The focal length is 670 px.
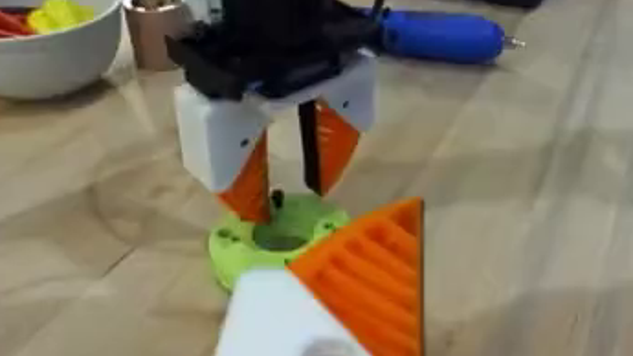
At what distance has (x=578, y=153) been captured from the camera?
0.510 meters

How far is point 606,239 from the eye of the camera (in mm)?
423

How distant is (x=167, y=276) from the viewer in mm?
423

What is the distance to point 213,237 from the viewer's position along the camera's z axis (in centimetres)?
41.7

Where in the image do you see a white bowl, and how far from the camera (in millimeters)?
[22, 46], 553 millimeters

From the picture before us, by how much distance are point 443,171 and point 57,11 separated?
36.8 centimetres

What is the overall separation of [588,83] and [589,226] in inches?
8.80

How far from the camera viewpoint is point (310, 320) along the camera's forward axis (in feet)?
0.470

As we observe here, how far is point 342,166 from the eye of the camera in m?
0.418

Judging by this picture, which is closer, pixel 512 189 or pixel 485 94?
pixel 512 189

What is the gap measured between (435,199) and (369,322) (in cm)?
33.0

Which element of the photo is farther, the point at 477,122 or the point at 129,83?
the point at 129,83

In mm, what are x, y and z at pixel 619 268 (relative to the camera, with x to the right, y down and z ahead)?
(191, 57, 399)

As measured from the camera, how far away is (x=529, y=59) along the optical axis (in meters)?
0.653

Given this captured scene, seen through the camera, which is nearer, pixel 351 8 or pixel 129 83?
pixel 351 8

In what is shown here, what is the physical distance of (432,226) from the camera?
445 mm

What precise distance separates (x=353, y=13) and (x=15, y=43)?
301 mm

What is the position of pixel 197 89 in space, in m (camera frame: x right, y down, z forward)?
(-0.060, -0.045, 0.355)
